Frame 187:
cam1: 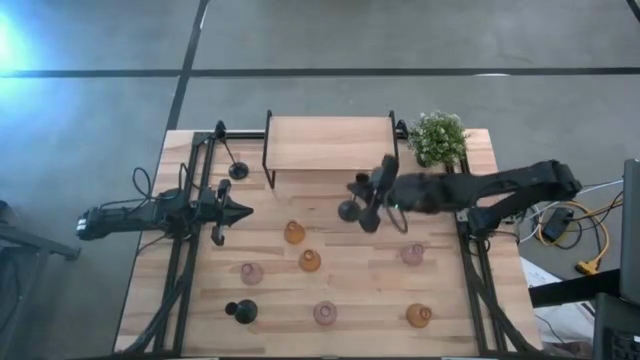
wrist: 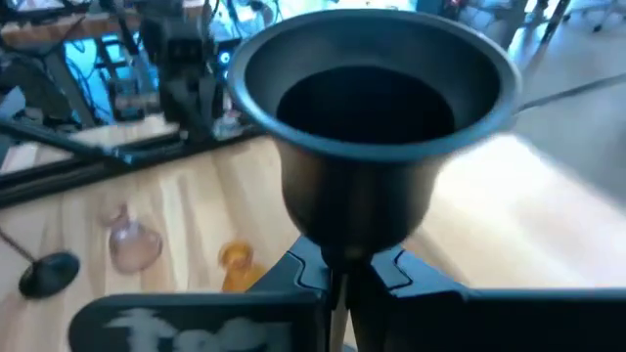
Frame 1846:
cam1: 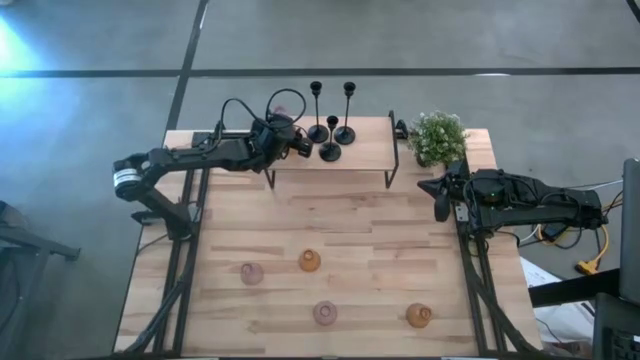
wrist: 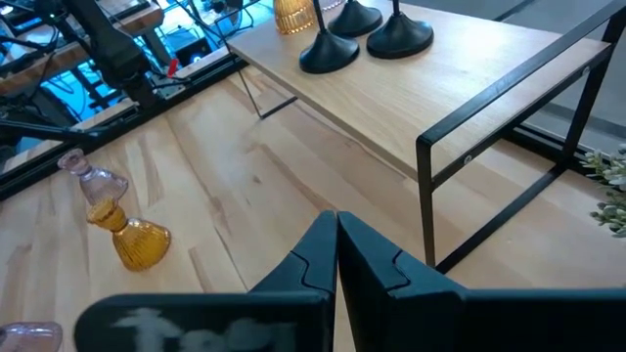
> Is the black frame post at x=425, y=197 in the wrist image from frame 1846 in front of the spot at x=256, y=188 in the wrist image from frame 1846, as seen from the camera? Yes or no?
Yes
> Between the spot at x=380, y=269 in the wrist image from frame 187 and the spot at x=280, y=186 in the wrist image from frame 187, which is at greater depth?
The spot at x=280, y=186 in the wrist image from frame 187
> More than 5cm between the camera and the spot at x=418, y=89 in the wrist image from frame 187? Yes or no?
Yes
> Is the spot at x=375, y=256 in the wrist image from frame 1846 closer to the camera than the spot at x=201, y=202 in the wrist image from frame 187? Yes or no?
Yes
